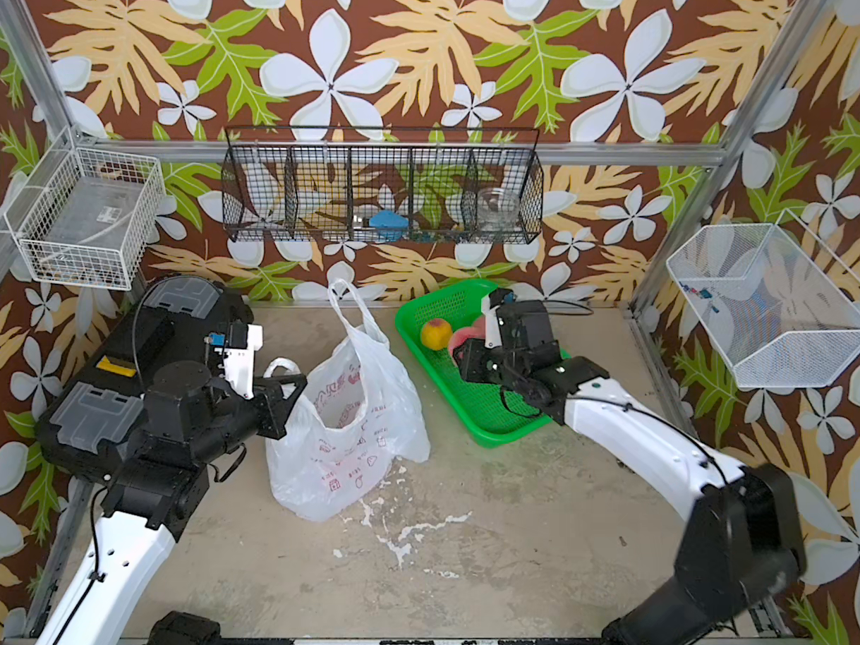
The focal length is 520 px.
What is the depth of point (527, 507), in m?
0.926
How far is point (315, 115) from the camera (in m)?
0.910
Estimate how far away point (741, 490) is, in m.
0.489
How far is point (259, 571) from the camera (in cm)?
84.8
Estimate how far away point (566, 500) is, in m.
0.929
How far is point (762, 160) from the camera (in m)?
0.883
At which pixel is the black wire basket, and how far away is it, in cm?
(320, 184), 98.7 cm
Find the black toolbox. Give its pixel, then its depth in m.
(182, 315), 0.969 m
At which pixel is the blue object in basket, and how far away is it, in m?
(389, 225), 0.966 m
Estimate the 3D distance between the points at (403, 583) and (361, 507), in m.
0.145
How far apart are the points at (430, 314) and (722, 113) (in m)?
0.635
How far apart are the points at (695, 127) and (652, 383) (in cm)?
51.1
